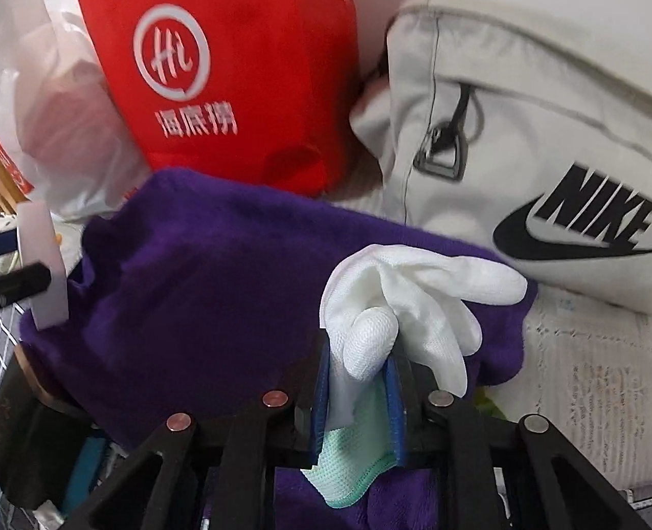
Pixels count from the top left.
The real-world distance between pixel column 238, row 286 and pixel column 346, row 283 is approximately 13.6 cm.
In the real scene, pixel column 563, row 98 and pixel column 89, row 272 are separated by 38.4 cm, point to point.
Taking depth into account, pixel column 125, row 143 and pixel column 238, row 242 are 21.2 cm apart.
The depth at pixel column 125, row 143 is 29.8 cm.
Relative to the camera, pixel column 238, row 242 is deeper than pixel column 346, row 283 by 13.9 cm.
The image puts pixel column 238, row 286 at a depth of 23.1 cm.
The image puts pixel column 230, row 266 at a depth of 24.4 cm.
